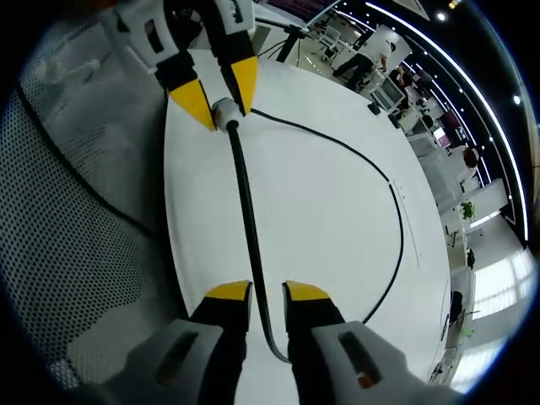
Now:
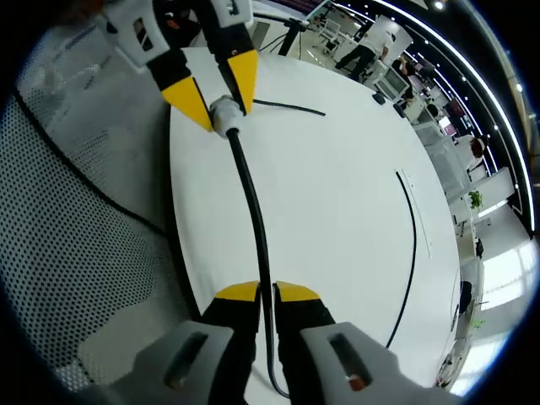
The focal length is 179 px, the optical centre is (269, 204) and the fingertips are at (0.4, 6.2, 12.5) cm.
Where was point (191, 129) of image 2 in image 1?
[187, 131]
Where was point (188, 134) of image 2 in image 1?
[185, 135]
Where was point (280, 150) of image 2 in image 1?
[274, 159]
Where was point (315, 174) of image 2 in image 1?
[308, 183]
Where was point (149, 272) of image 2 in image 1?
[138, 273]
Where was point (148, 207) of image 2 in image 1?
[140, 207]
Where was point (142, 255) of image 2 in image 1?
[132, 255]
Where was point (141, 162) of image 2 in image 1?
[135, 162]
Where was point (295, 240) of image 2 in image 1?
[285, 244]
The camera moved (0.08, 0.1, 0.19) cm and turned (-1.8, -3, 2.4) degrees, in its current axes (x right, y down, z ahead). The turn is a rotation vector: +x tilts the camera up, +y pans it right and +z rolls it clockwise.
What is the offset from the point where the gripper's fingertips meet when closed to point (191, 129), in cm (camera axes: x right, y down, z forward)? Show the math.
In image 1: (187, 131)
Lens distortion: too large to triangulate
Estimated depth ≈ 22.1 cm
Right of the camera ≈ -11.2 cm
Down from the camera ≈ -10.7 cm
From the fingertips = (right, down, depth) − fingertips = (-11.2, -10.7, 22.1) − (0.4, 6.2, 12.5) = (-11.6, -16.9, 9.6) cm
If I closed now, would that point be between the fingertips? no
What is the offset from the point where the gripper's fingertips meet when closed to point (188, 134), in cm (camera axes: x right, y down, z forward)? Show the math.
In image 1: (185, 135)
Lens distortion: too large to triangulate
Estimated depth ≈ 21.7 cm
Right of the camera ≈ -11.3 cm
Down from the camera ≈ -9.8 cm
From the fingertips = (right, down, depth) − fingertips = (-11.3, -9.8, 21.7) − (0.4, 6.2, 12.5) = (-11.7, -16.0, 9.2) cm
If I closed now, would that point be between the fingertips? no
